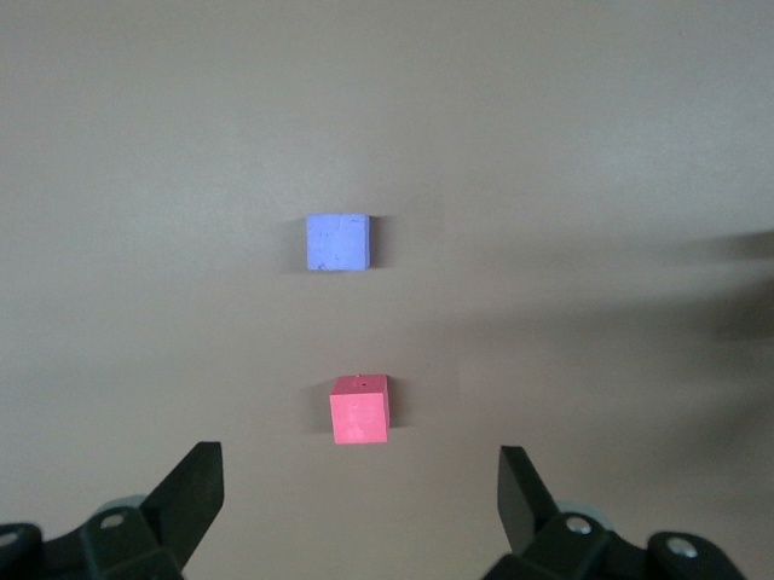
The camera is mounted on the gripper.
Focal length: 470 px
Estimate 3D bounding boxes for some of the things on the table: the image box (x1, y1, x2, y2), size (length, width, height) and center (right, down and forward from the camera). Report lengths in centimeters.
pink cube: [330, 375, 389, 445], [6.4, 6.3, 5.9], [-2.8, 13.5, 54.8] cm

